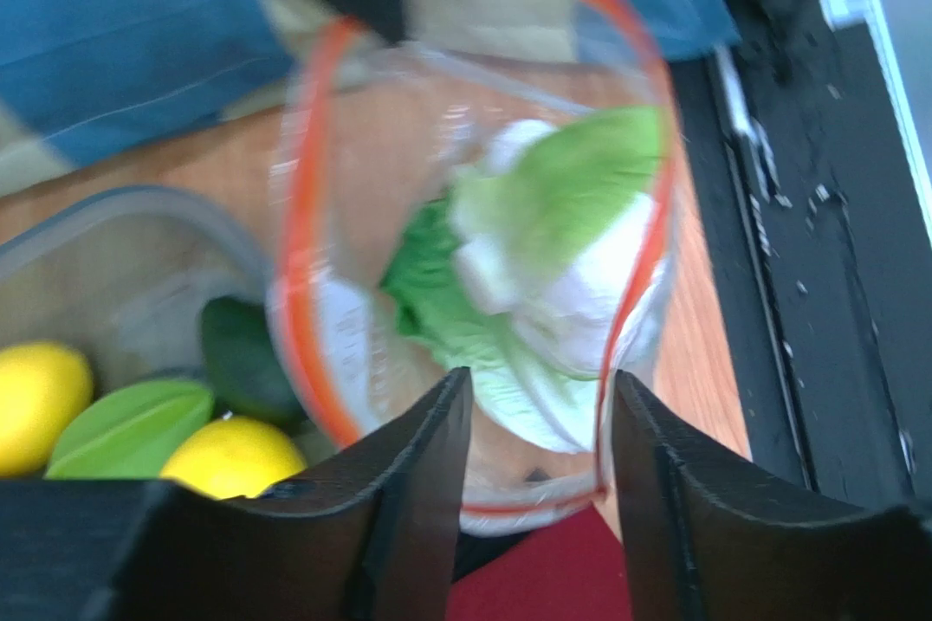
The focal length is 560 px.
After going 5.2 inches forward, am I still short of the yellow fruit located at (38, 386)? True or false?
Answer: False.
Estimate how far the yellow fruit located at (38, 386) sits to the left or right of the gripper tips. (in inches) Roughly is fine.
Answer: Left: 12 inches.
